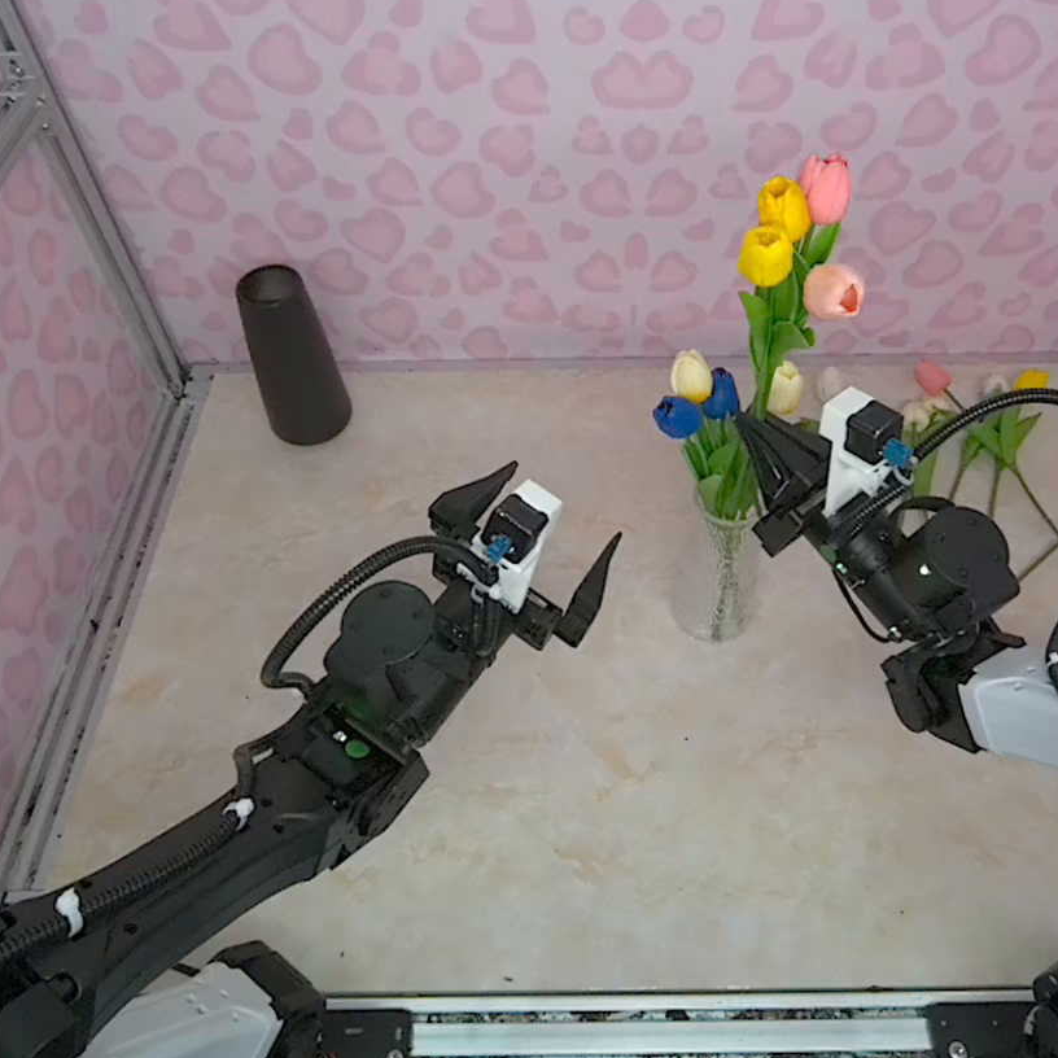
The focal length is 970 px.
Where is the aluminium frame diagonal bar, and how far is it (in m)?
(14, 123), 0.886 m
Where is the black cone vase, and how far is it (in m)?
(309, 402), 1.119 m
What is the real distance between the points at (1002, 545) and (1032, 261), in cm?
64.6
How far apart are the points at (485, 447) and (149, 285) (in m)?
0.44
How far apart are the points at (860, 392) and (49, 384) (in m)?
0.82
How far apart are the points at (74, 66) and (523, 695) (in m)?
0.75
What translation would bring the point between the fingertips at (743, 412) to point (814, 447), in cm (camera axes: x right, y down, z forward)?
4.7, 2.8, -4.0
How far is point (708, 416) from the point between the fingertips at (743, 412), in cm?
6.9
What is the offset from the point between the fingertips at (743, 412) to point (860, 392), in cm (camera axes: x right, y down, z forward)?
6.5, -1.1, -9.7
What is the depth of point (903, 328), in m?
1.23
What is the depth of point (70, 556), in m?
1.05
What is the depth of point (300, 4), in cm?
91.5
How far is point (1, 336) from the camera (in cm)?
92.9
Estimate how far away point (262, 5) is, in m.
0.91
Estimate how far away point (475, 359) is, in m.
1.25
